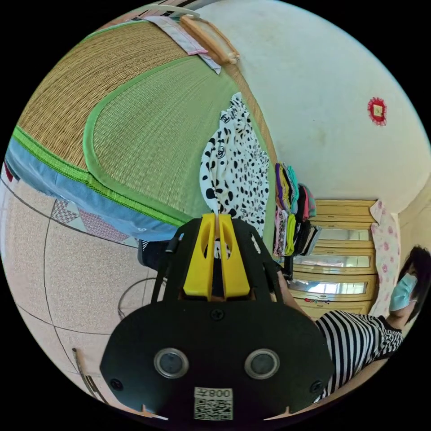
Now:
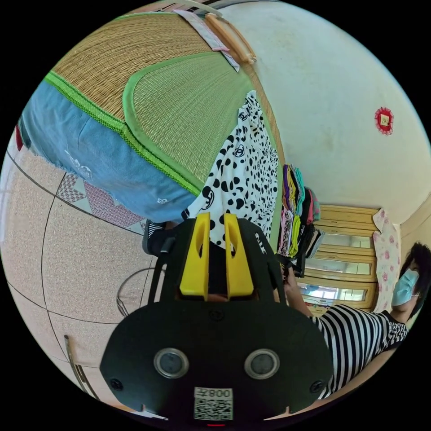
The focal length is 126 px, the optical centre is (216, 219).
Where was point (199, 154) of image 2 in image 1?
[171, 181]
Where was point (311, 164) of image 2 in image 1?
[304, 161]
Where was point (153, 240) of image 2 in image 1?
[147, 253]
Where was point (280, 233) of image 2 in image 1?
[275, 233]
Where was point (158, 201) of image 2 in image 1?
[139, 229]
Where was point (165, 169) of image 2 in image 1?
[136, 207]
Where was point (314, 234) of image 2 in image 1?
[311, 230]
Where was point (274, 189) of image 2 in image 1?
[266, 190]
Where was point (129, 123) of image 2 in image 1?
[93, 171]
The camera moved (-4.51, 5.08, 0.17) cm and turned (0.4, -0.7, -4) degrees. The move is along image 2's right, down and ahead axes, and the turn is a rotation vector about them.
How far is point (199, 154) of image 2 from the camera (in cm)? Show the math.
In image 1: (171, 181)
Lens distortion: too large to triangulate
Estimated depth ≈ 23.1 cm
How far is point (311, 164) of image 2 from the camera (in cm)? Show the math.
In image 1: (304, 161)
Lens distortion: too large to triangulate
Estimated depth ≈ 110.3 cm
